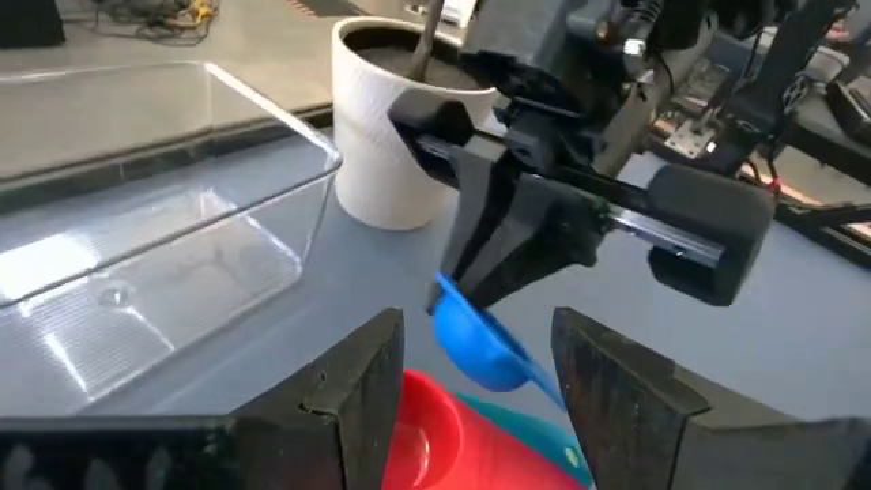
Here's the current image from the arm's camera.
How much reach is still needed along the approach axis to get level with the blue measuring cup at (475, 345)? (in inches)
about 2.3in
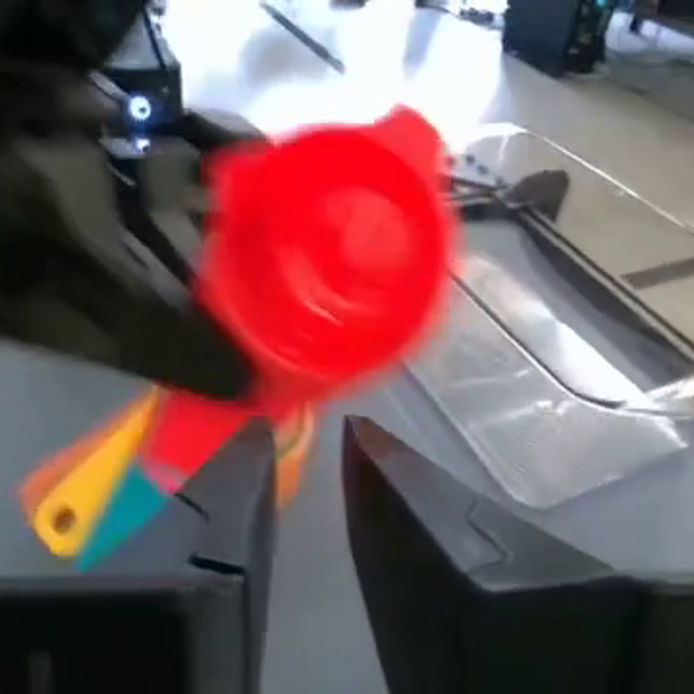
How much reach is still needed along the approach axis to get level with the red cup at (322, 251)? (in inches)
about 2.2in
